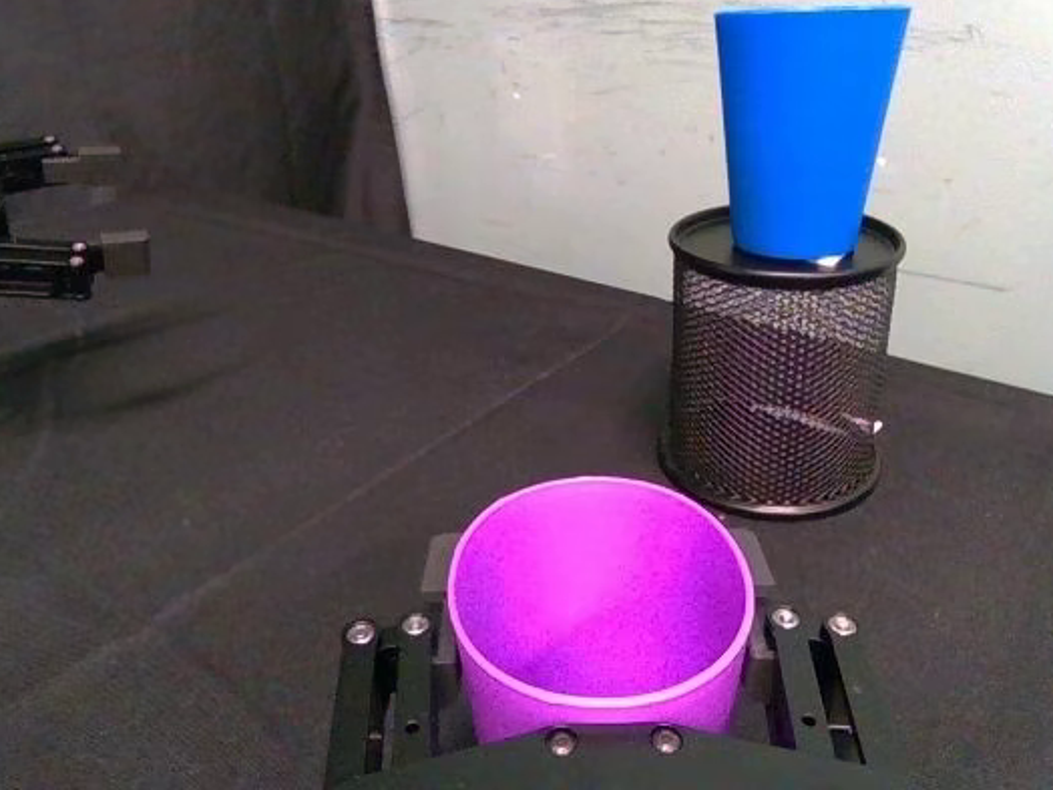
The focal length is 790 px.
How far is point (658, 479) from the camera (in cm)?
32.2
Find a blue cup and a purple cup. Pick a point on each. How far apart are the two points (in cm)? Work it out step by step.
Blue cup: at (808, 131), depth ≈ 25.3 cm
Purple cup: at (601, 606), depth ≈ 16.8 cm
Gap in the image plane ≈ 14.1 cm
Depth gap = 25.3 − 16.8 = 8.5 cm
Straight-line distance = √(gap in the image plane² + depth gap²) = √(14.1² + 8.5²) = 16.5 cm
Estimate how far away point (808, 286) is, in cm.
25.8
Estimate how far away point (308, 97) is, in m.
0.936
